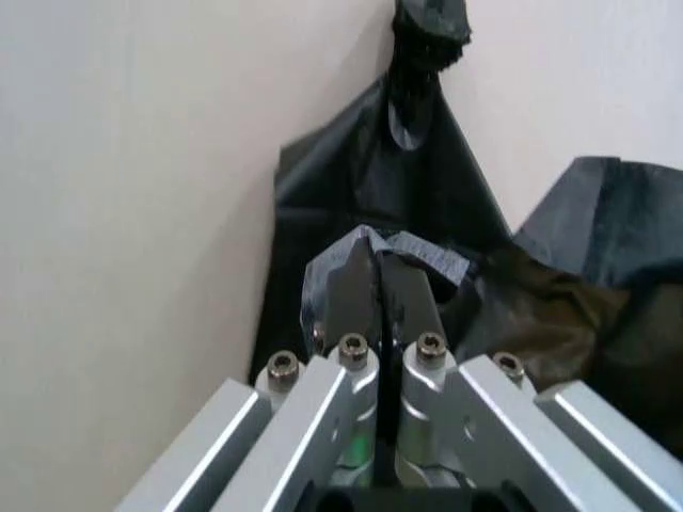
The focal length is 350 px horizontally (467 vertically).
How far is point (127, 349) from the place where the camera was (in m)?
0.33

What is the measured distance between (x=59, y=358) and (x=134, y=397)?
6.9 cm

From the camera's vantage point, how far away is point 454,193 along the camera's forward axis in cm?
36.6

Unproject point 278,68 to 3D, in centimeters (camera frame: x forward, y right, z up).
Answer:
(32.8, -5.9, 14.0)

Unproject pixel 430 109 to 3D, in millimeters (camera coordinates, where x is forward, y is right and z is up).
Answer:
(352, 93, 118)

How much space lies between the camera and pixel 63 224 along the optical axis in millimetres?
292

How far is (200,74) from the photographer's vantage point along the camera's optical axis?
306 mm

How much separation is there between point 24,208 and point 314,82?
263 mm

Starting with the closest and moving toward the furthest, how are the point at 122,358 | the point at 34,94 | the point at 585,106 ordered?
the point at 34,94
the point at 122,358
the point at 585,106

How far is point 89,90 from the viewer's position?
0.918 feet

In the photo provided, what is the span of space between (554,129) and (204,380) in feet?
1.65

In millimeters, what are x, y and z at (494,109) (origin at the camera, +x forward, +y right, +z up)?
(425, 192, 144)

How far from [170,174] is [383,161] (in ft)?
0.66

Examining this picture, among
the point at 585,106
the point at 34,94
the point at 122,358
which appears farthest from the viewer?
the point at 585,106

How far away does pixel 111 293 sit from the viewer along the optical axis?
316 millimetres

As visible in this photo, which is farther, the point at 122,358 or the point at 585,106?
the point at 585,106

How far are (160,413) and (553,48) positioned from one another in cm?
56.8

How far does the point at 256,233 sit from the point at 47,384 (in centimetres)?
21.4

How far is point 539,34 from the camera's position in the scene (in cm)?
42.6

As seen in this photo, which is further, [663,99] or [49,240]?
[663,99]

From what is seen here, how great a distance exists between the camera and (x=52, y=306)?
0.30 m

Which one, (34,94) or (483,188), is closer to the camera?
(34,94)

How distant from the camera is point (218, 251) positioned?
0.34m
